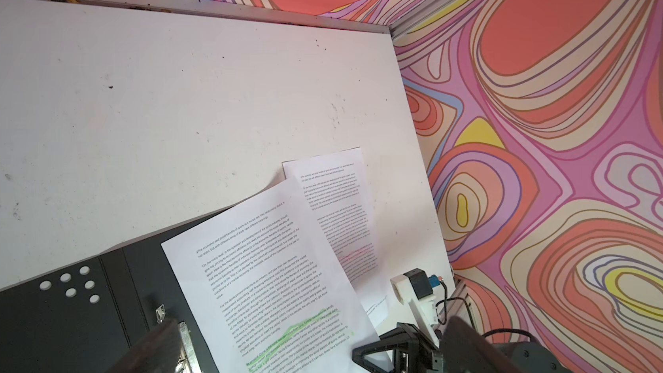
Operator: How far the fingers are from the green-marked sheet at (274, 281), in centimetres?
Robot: 32.8 cm
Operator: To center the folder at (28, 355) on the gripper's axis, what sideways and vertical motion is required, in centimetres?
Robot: Left by 25.2 cm and down by 15.0 cm
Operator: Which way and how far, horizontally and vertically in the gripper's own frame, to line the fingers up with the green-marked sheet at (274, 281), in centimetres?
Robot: Left by 4.5 cm and down by 21.7 cm
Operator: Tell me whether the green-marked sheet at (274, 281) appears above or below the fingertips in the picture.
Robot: Above
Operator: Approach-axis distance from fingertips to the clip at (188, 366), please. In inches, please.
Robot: 5.3 in
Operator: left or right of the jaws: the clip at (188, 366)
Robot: Left
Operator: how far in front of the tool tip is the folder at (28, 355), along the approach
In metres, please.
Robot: 0.093 m
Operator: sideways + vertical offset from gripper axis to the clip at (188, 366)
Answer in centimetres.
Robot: Left by 14.0 cm and down by 23.8 cm
